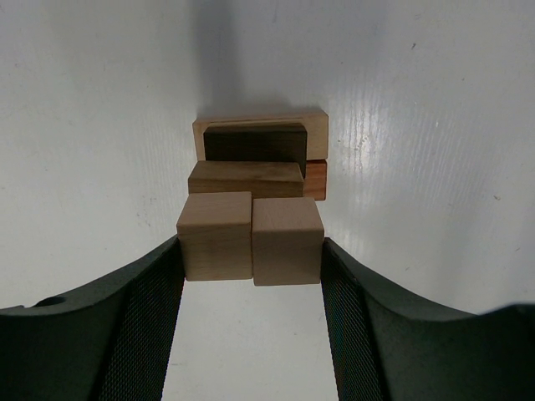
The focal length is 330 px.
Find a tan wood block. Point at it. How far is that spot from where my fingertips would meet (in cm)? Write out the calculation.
Where the fingertips would meet: pixel (253, 241), depth ~ 14.9 cm
Tan wood block: pixel (264, 179), depth ~ 16.6 cm
Ahead = object depth - fingertip depth = 16.6 - 14.9 = 1.7 cm
Right of the fingertips ~ 0.5 cm
Down from the fingertips ~ -3.0 cm
Distance = sqrt(ahead**2 + right**2 + down**2) = sqrt(1.7**2 + 0.5**2 + (-3.0)**2) = 3.5 cm
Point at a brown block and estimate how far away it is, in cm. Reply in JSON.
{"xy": [288, 233], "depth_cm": 13.1}
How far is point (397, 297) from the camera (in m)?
0.081
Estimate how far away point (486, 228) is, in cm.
26.3
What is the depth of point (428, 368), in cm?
5.4
